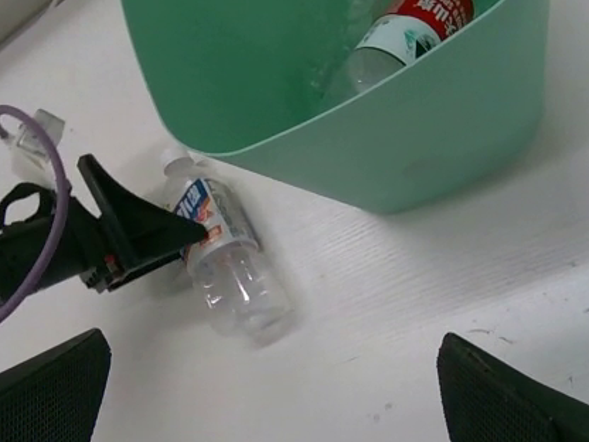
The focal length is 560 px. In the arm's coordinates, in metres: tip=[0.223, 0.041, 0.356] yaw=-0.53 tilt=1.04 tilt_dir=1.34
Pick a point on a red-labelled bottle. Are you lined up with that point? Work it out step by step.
Red-labelled bottle: pixel (415, 10)
Where the gripper would land if it went straight down: (471, 332)
Gap right in the image ≈ -0.020 m
Gap up in the image ≈ 0.233 m
Image right, in the arm's axes = (cos(yaw), sin(yaw)) = (cos(-0.53), sin(-0.53)) = (0.863, -0.506)
Image up, in the arm's axes = (-sin(yaw), cos(yaw)) = (0.506, 0.863)
Move = gap right * image right + gap up * image up = -0.020 * (0.863, -0.506) + 0.233 * (0.506, 0.863) = (0.101, 0.211) m
Target = tip + move = (0.223, 0.041) + (0.101, 0.211) = (0.324, 0.252) m
Distance to move = sqrt(0.101^2 + 0.211^2) = 0.234 m
Lined up (within 0.02 m)? 0.234 >= 0.02, so no
